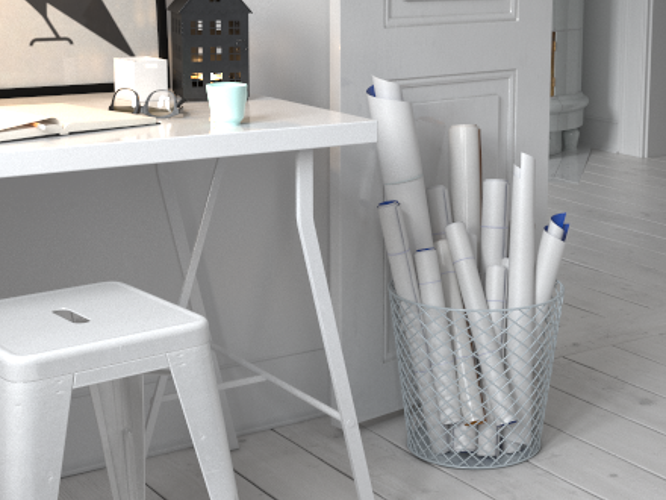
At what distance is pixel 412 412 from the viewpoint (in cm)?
311

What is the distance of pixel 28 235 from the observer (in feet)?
8.76

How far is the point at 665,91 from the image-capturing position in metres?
6.53

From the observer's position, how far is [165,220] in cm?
281

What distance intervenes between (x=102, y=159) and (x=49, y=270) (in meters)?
0.77

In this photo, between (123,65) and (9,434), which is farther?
(123,65)

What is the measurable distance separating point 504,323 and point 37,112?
1.11 m

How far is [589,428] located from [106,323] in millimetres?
1387

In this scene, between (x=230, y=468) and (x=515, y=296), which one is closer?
(x=230, y=468)

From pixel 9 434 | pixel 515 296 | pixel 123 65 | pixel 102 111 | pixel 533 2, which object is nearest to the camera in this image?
pixel 9 434

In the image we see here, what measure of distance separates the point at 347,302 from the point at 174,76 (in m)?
0.66

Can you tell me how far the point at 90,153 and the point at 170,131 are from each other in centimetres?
16

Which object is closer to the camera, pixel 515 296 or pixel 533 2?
pixel 515 296

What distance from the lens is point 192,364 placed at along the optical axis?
6.45ft

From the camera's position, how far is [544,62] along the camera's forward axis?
3173 millimetres

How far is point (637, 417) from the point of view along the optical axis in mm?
3046

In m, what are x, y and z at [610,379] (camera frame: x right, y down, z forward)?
(0.69, 0.32, 3.31)

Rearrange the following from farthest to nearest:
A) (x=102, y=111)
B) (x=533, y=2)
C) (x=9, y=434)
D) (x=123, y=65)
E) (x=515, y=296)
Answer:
1. (x=533, y=2)
2. (x=515, y=296)
3. (x=123, y=65)
4. (x=102, y=111)
5. (x=9, y=434)

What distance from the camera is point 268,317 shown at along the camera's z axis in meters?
2.99

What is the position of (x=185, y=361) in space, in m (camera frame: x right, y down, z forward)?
(-0.21, 0.16, 1.96)

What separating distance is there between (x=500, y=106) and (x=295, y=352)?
74cm

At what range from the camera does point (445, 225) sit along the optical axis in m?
2.92

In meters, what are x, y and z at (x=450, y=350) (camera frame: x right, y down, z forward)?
(0.24, 0.20, 2.70)
